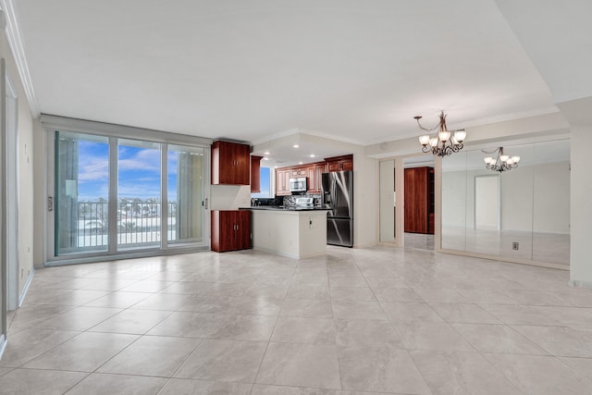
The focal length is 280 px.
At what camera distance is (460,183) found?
567cm

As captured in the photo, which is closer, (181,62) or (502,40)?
(502,40)

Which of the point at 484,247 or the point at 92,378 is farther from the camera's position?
the point at 484,247

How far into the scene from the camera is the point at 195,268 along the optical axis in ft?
14.8

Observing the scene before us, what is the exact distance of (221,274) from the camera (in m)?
4.15

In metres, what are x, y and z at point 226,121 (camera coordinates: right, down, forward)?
(-1.21, -1.31, 4.85)

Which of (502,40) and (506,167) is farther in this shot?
(506,167)

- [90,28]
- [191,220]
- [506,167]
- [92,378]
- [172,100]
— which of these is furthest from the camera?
[191,220]

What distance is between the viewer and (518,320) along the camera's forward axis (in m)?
2.52

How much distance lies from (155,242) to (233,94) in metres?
4.09

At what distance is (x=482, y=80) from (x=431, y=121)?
1.64m

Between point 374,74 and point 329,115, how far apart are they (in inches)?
58.6

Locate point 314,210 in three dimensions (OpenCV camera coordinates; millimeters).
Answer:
(351, 252, 5473)

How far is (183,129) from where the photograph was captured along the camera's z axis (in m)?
5.40

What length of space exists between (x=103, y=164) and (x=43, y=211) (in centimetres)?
119

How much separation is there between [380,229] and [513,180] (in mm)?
2927

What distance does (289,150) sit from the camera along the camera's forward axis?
6.25 metres

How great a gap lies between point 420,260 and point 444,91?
119 inches

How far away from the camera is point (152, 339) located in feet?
7.06

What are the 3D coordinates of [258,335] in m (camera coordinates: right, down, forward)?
(-0.30, 1.09, 2.23)

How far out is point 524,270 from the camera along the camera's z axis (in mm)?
4402

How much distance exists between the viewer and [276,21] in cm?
212

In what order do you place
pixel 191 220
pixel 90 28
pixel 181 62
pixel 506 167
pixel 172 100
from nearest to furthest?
pixel 90 28
pixel 181 62
pixel 172 100
pixel 506 167
pixel 191 220
